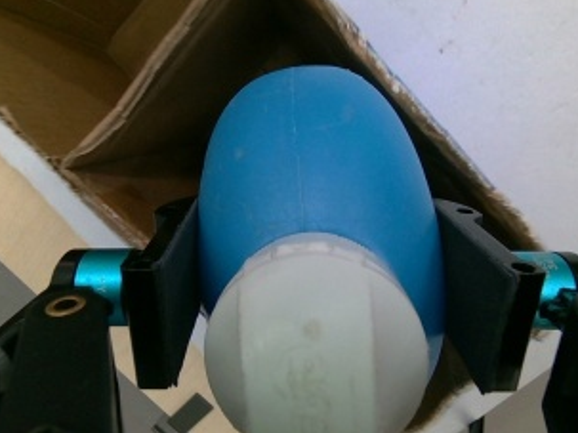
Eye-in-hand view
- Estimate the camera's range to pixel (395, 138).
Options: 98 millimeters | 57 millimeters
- 98 millimeters
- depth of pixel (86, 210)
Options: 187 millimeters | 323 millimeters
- 323 millimeters
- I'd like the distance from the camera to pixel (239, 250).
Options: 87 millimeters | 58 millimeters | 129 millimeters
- 87 millimeters
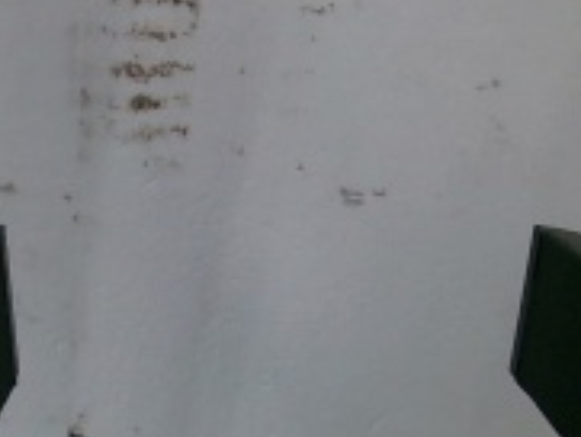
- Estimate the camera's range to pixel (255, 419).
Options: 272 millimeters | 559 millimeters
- 272 millimeters
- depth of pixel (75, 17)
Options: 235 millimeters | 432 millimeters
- 235 millimeters
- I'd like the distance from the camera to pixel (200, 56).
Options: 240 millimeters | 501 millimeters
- 240 millimeters
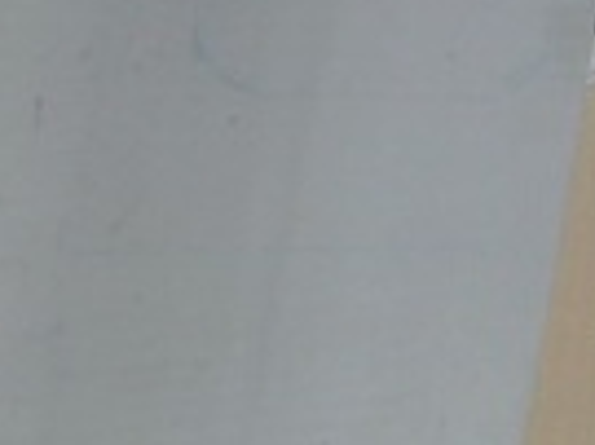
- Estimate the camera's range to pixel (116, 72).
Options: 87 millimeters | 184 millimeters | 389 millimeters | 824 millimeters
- 389 millimeters
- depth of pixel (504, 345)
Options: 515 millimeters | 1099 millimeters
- 515 millimeters
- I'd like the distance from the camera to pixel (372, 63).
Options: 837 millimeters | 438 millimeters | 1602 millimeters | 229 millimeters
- 438 millimeters
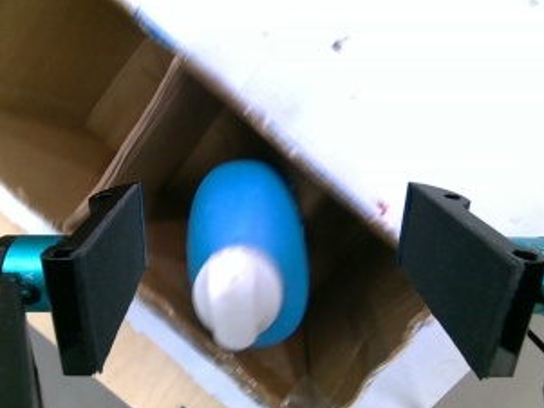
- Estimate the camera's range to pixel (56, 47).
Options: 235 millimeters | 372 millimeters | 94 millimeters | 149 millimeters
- 235 millimeters
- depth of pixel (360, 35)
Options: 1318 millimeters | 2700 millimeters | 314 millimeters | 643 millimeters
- 314 millimeters
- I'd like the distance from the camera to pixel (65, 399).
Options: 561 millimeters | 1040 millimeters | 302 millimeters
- 1040 millimeters
